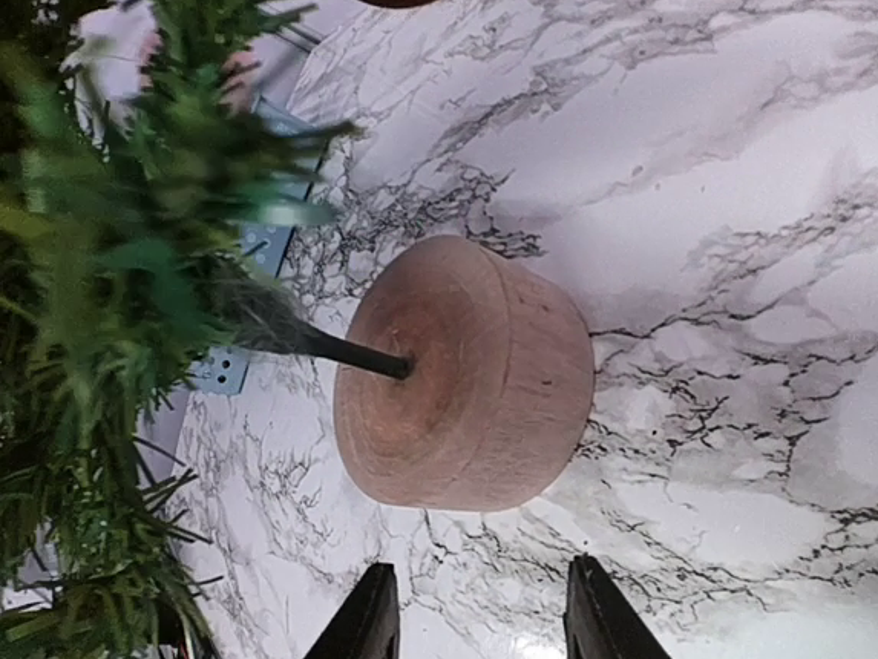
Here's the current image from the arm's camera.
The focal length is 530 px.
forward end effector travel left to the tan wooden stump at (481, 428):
7.1 centimetres
